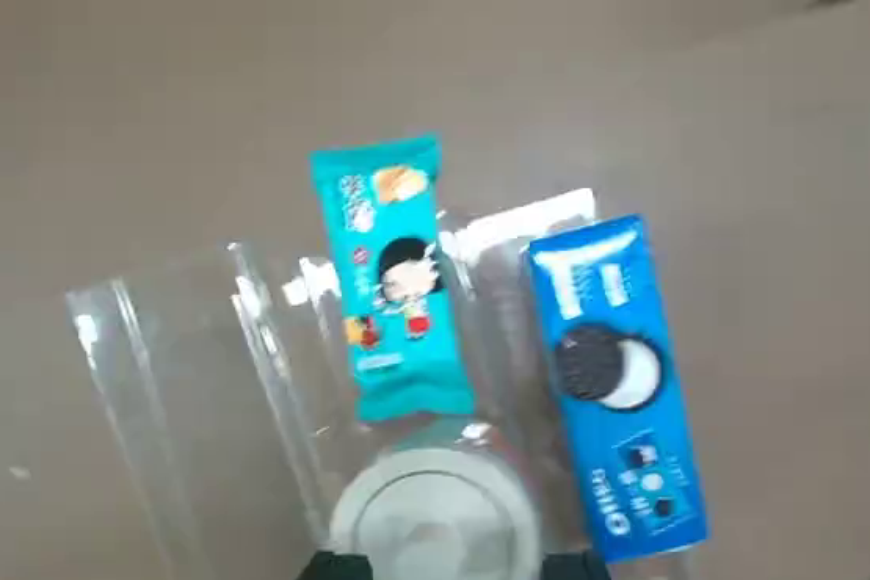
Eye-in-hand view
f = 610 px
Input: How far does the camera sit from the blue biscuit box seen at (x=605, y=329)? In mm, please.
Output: approx. 307mm
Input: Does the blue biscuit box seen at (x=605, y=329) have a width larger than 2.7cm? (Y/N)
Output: Y
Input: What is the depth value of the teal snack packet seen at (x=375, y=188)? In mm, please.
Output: approx. 259mm
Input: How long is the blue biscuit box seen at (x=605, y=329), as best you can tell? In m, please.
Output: approx. 0.172m
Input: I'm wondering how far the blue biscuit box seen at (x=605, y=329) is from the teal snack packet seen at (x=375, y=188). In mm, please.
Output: approx. 130mm
